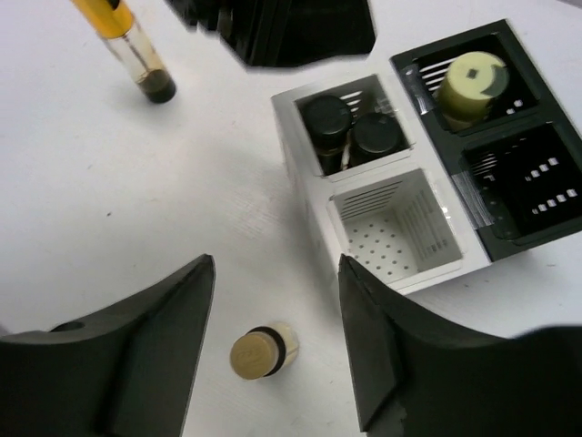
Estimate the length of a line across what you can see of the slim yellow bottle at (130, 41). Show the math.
Real span: about 3.9 cm
Opposite edges: (114, 54), (143, 32)
Apparent span = sqrt((143 - 114)^2 + (54 - 32)^2) = 36 px
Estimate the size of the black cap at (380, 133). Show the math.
Real span: about 4.0 cm
Opposite edges: (352, 142), (399, 127)
Apparent span = sqrt((399 - 352)^2 + (142 - 127)^2) = 49 px
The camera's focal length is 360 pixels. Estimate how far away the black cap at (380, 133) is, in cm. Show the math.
Depth = focal length * real span / apparent span = 360 * 4.0 / 49 = 29.4 cm
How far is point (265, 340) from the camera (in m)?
0.229
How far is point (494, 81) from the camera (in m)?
0.286
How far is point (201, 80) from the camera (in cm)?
46.5
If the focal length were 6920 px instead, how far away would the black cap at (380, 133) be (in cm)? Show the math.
Depth = focal length * real span / apparent span = 6920 * 4.0 / 49 = 564.9 cm
